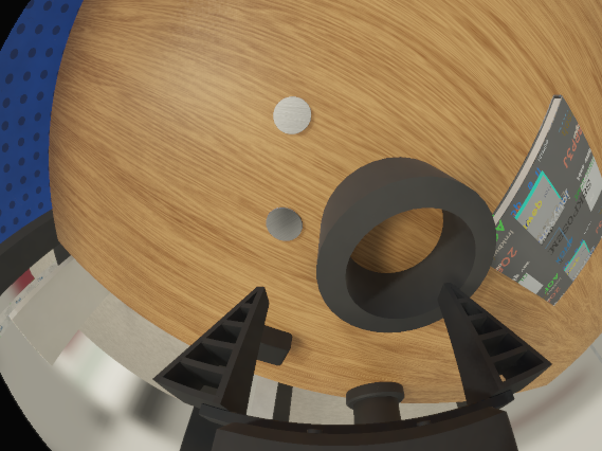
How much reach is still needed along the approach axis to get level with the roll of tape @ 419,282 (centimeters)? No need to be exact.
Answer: approximately 3 cm
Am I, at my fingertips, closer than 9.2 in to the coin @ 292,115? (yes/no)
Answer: yes
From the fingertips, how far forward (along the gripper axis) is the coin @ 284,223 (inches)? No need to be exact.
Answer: approximately 2 in
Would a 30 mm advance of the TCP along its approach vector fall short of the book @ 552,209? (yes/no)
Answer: yes
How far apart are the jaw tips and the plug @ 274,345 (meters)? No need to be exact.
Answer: approximately 0.12 m
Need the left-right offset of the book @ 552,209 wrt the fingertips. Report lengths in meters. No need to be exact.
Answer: right by 0.19 m
